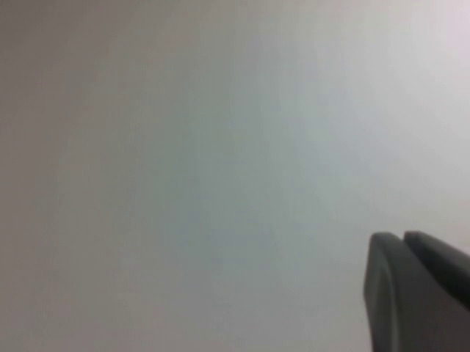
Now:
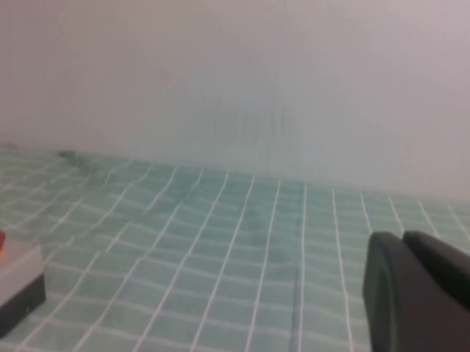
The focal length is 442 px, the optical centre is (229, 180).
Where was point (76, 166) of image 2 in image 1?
out of view
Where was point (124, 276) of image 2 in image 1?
out of view
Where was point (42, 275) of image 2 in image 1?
out of view
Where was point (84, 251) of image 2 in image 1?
out of view
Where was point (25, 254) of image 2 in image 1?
out of view
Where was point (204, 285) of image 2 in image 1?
out of view
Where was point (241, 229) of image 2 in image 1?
out of view
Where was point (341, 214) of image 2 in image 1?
out of view
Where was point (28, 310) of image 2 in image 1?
out of view
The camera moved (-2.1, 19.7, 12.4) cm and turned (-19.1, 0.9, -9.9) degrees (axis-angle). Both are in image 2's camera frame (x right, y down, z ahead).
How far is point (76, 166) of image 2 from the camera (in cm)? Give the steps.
In image 1: out of view, so can't triangulate
Estimated depth ≈ 82.1 cm
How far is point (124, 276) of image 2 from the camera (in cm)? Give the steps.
In image 1: out of view, so can't triangulate
Estimated depth ≈ 49.7 cm
